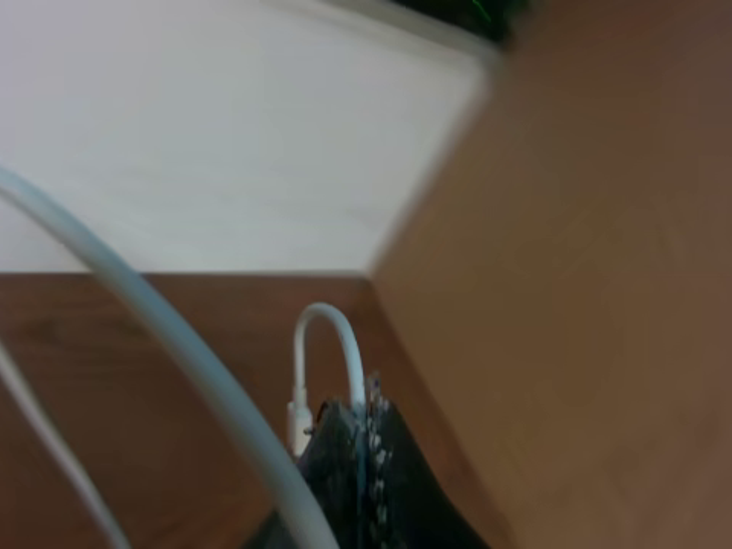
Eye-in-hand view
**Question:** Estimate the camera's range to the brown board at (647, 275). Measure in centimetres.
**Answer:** 46.6

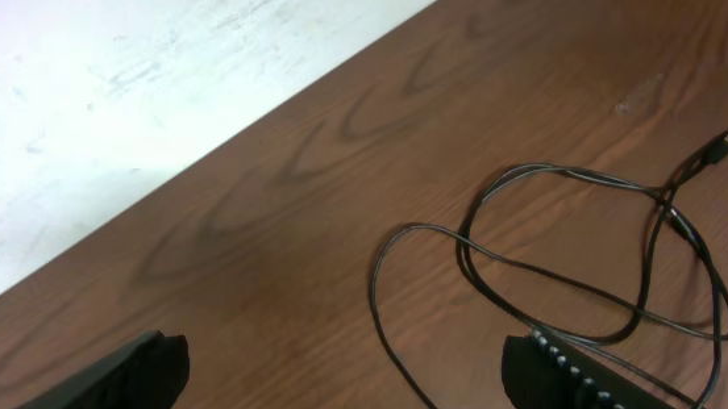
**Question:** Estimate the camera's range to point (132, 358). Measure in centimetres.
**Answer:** 7.7

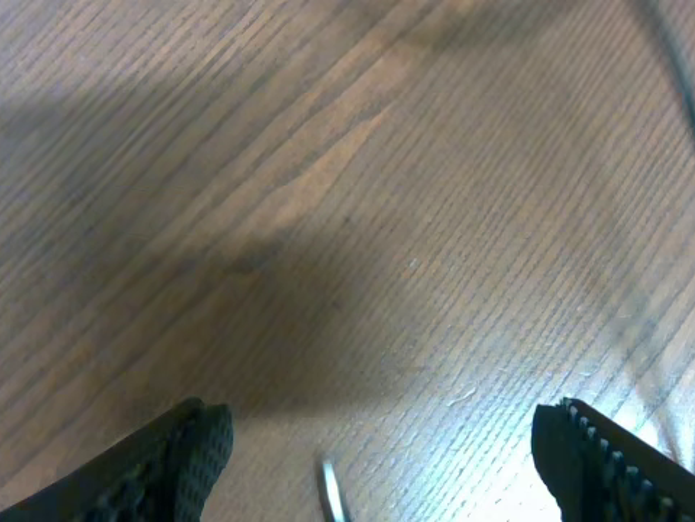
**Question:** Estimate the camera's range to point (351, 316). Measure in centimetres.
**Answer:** 20.9

